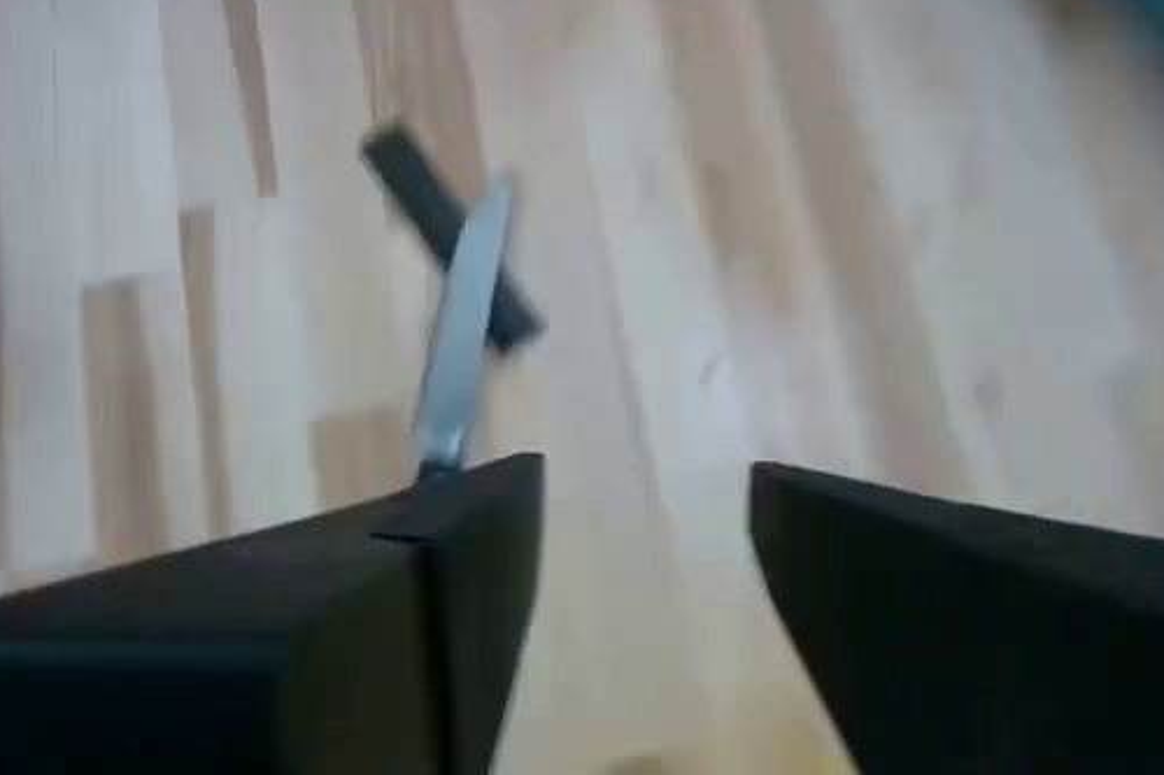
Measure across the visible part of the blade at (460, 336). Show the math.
Real size: about 12.0 cm
Edges: (436, 462), (491, 186)
Apparent size = sqrt((491 - 436)^2 + (462 - 186)^2) = 281 px
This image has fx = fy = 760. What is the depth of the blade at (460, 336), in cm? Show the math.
Depth = focal length * real size / apparent size = 760 * 12.0 / 281 = 32.5 cm
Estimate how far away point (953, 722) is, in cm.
6.5
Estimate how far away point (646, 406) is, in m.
0.31
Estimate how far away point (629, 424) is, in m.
0.31
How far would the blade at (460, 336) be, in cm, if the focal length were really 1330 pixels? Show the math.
Depth = focal length * real size / apparent size = 1330 * 12.0 / 281 = 56.8 cm
